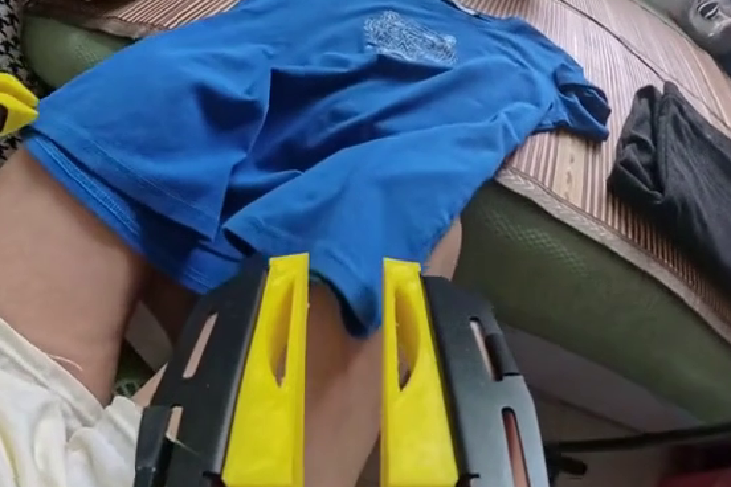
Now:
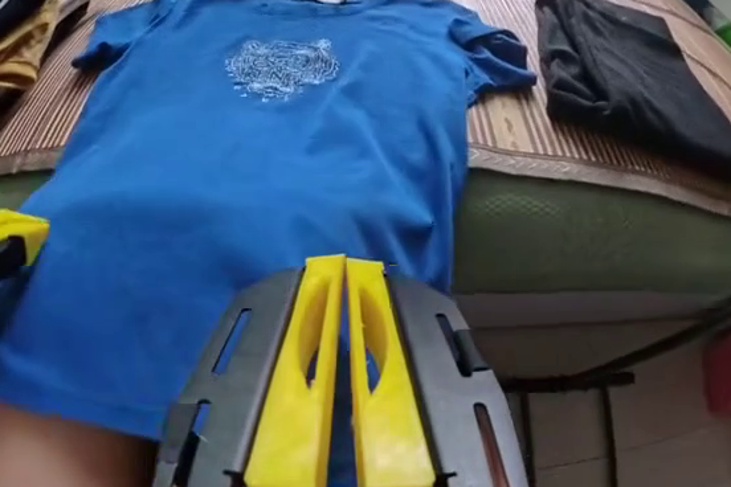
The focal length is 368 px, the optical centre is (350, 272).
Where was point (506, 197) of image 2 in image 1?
[541, 233]
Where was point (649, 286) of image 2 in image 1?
[635, 375]
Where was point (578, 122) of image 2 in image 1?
[629, 200]
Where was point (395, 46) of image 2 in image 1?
[500, 74]
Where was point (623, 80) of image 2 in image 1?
[683, 183]
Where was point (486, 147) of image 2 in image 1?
[542, 185]
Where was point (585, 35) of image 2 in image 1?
[668, 134]
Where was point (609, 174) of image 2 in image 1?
[639, 256]
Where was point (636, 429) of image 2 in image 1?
out of view
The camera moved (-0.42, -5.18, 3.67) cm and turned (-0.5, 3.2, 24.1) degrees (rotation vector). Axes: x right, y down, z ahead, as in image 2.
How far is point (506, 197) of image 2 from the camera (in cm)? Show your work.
In image 1: (541, 233)
Lens distortion: too large to triangulate
Depth by eye ≈ 37.5 cm
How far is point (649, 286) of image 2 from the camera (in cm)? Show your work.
In image 1: (635, 375)
Lens distortion: too large to triangulate
Depth by eye ≈ 42.5 cm
